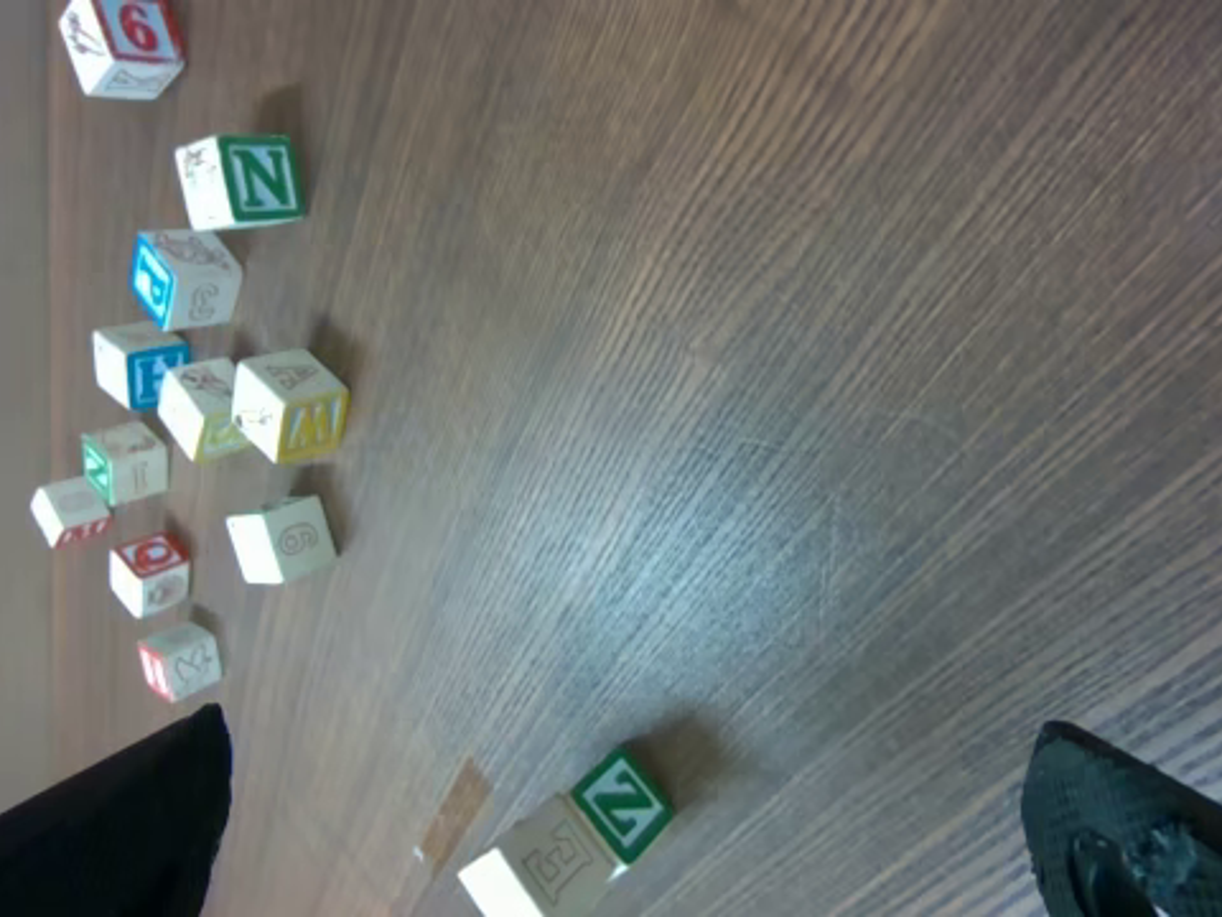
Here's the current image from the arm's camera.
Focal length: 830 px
1. Sweeping upward from the bottom border of the picture, would the topmost cube @ x=123, y=47 be reached before the yellow-faced cube @ x=288, y=390?
A) yes
B) no
B
2. If only the right half of the picture were kept, would the topmost cube @ x=123, y=47 be cropped out?
A) yes
B) no
A
3. In top-left-origin pixel coordinates, would checking whether the y of the topmost cube @ x=123, y=47 is below the y of the yellow-faced cube @ x=288, y=390 numerically return true?
A) yes
B) no
A
